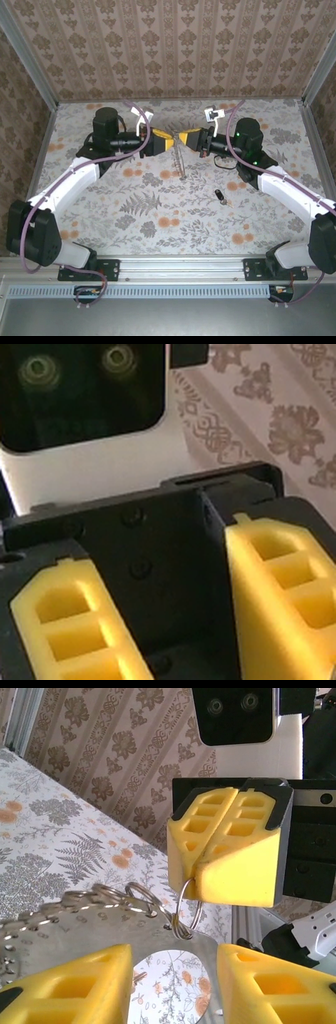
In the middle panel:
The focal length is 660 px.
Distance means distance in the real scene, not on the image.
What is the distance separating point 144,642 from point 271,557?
0.048 meters

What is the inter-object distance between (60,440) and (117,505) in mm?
22

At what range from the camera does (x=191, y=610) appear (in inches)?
7.43

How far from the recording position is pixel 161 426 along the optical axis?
0.178 m

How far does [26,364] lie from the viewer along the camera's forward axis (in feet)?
0.507

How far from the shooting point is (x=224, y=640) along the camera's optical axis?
0.182 meters

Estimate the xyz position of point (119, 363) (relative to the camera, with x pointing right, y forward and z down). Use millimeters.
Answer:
(-11, 161, -36)

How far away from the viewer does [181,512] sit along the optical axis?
0.588 feet

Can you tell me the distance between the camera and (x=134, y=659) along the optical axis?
0.131 m

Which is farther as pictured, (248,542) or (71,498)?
(71,498)

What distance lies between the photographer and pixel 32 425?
0.166 metres

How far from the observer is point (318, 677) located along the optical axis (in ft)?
0.422

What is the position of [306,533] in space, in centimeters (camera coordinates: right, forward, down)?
(3.5, 16.1, 0.5)

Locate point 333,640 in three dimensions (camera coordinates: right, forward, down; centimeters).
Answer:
(3.5, 13.3, 2.7)

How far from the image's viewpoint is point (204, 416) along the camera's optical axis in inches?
27.94

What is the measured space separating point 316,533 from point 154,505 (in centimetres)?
4.4

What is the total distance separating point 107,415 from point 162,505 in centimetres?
2.7

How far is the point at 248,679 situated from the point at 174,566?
3.7cm

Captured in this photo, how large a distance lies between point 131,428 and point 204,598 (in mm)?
52
